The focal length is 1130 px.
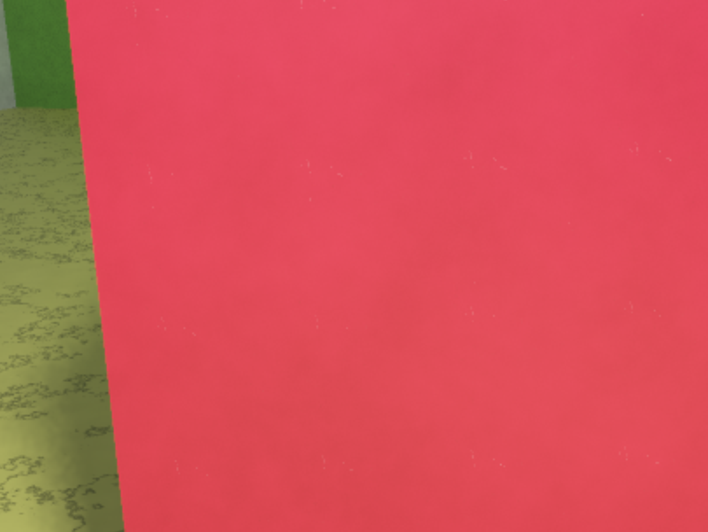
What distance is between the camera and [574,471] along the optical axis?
0.49 metres

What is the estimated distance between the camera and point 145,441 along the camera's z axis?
0.48 metres

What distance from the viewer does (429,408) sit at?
48.0 cm

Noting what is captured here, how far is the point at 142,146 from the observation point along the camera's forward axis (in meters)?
0.45

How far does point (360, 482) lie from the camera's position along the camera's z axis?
1.601ft

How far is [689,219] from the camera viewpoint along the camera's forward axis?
460mm
